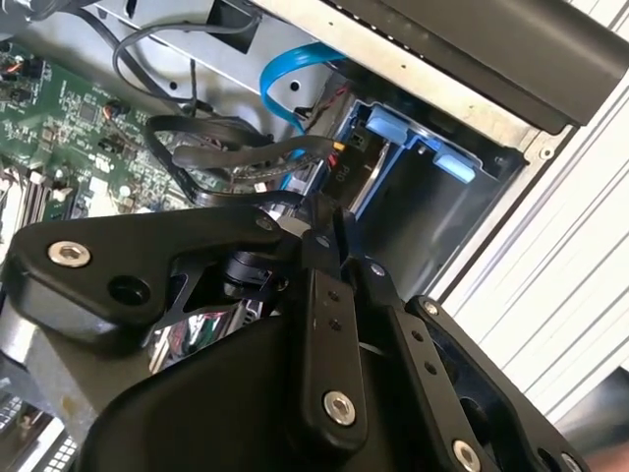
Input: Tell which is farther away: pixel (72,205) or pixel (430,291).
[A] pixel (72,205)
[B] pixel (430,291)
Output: [A]
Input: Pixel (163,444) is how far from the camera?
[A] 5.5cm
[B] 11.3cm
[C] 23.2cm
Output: [A]
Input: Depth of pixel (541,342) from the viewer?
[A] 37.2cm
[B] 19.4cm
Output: [A]
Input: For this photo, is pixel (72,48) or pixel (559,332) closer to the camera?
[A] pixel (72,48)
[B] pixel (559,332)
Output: [A]
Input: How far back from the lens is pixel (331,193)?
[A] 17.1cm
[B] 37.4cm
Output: [A]
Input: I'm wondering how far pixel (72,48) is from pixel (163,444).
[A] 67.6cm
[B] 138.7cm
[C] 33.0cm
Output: [C]
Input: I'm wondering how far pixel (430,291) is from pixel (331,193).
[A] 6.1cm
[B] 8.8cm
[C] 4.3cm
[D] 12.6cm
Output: [A]
